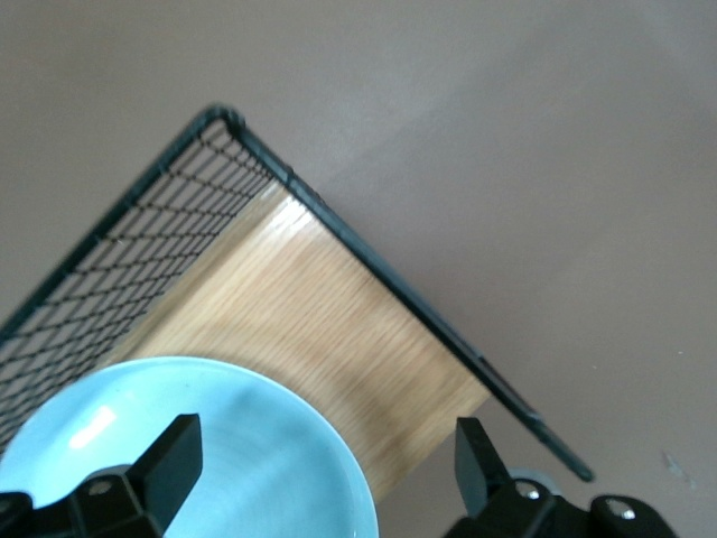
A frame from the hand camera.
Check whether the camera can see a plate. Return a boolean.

true

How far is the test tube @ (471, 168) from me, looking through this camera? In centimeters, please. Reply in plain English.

I don't see any test tube in this image.

